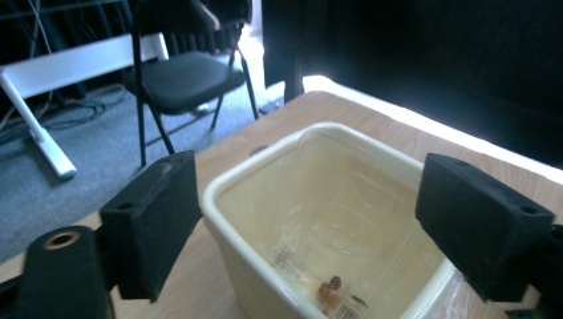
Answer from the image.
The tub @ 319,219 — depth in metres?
0.330 meters
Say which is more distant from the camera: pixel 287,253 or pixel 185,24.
pixel 185,24
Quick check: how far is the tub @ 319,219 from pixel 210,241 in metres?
0.135 meters
